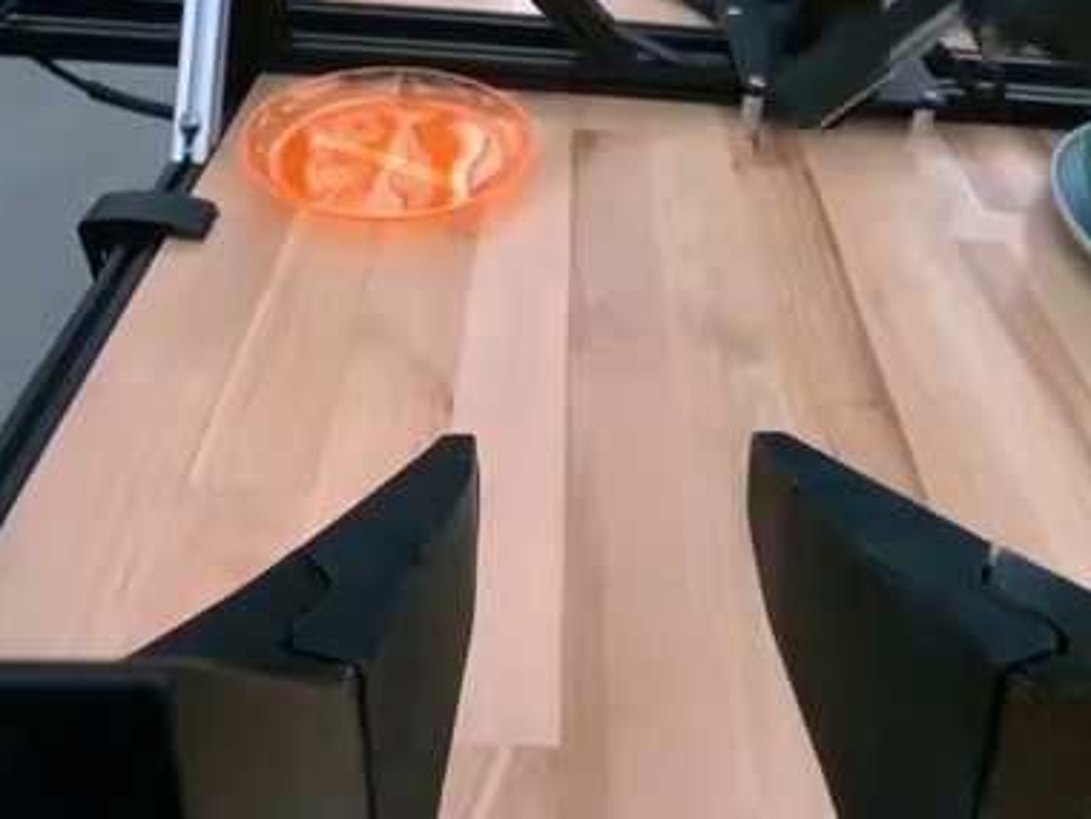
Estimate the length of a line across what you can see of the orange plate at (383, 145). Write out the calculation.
Real span ~ 15.4 cm
Edge pixels: (242, 145), (532, 145)
Apparent span = 532 - 242 = 290 px
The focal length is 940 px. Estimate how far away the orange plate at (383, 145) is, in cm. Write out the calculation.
Depth = focal length * real span / apparent span = 940 * 15.4 / 290 = 49.9 cm
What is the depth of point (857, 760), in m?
0.08
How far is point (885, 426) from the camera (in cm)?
37.5
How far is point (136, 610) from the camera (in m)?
0.29
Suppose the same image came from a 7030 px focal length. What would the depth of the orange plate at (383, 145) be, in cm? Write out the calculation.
Depth = focal length * real span / apparent span = 7030 * 15.4 / 290 = 373.3 cm
